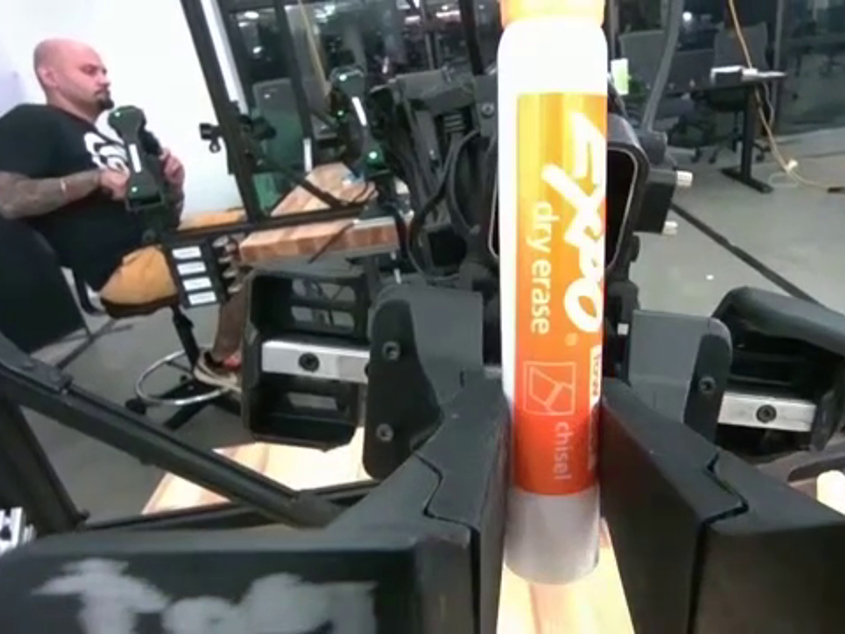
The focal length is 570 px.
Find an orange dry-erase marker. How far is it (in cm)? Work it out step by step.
Position in the image: (551, 302)
Opposite edges: (500, 292), (604, 292)
Span in the image = 604 - 500 = 104 px
Physical span: about 1.7 cm
Distance = focal length * physical span / span in the image = 570 * 1.7 / 104 = 9.3 cm
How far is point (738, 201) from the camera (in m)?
4.022
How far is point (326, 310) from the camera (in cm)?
17.3
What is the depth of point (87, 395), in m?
0.414
